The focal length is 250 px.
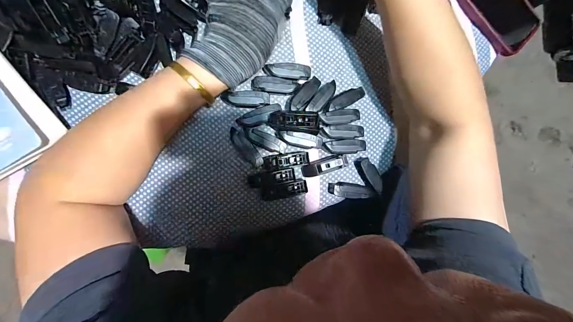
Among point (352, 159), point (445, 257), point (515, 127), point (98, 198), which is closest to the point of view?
point (445, 257)

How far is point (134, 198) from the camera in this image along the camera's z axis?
286mm

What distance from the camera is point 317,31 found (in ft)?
1.05

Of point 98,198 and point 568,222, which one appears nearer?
point 98,198

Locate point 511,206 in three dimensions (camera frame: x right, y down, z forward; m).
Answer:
(1.360, 0.273, 1.512)

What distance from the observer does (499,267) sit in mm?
199

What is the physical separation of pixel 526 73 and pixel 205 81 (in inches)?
69.77

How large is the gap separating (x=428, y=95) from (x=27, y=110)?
0.39m

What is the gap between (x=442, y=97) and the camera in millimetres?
247

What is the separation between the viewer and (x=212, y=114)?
0.989 ft

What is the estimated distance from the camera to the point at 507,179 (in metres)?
1.45

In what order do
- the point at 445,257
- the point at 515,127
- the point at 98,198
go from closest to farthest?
the point at 445,257, the point at 98,198, the point at 515,127

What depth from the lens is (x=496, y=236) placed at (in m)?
0.21

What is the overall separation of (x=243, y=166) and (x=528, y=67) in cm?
176.3

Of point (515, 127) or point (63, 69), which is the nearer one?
point (63, 69)

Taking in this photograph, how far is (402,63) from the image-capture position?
254 mm

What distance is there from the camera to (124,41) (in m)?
0.27

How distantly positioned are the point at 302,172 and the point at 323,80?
120 millimetres

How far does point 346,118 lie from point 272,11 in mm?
144

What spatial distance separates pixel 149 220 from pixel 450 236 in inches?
12.30

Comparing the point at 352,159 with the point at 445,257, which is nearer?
the point at 445,257

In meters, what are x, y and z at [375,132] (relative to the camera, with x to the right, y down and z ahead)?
(0.118, -0.038, 0.332)

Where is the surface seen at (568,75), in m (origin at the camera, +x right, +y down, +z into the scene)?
(1.536, -0.467, 1.367)
